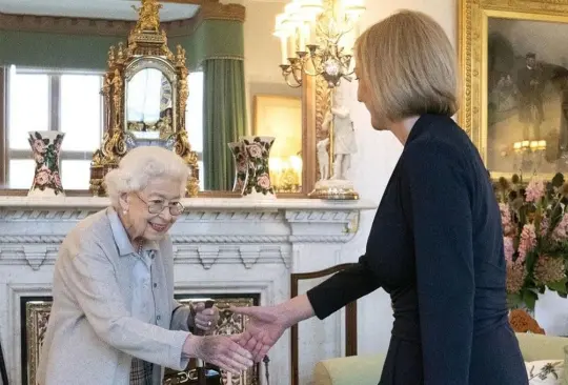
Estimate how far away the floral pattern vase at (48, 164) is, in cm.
347.3
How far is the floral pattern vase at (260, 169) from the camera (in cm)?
366.0
